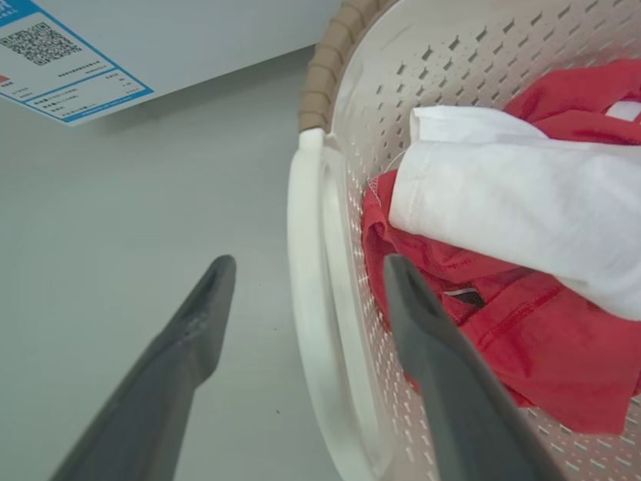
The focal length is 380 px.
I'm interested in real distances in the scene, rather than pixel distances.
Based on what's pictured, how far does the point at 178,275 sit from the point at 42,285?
11.7cm

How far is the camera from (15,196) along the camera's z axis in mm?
302

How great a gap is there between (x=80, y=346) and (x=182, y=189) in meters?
0.149

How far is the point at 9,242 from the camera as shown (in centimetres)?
29.9

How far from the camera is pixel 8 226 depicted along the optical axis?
30.0 centimetres

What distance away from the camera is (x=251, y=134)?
0.296m

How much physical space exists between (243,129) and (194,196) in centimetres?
6.5

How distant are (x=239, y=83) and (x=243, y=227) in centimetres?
11.6

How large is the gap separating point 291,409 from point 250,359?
46mm

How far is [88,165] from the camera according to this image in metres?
0.301

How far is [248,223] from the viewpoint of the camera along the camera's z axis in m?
0.285

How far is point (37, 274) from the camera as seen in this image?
29.5 cm

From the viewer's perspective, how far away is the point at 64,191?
30.0cm

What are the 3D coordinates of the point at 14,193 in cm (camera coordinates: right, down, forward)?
(-25.7, -4.0, 30.3)

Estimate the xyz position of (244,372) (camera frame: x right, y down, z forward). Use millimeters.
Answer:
(-54, 95, 266)

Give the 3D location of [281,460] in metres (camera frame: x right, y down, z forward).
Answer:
(-0.029, 0.161, 0.266)

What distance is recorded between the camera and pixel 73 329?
0.288 meters

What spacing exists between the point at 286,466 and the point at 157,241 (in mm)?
196
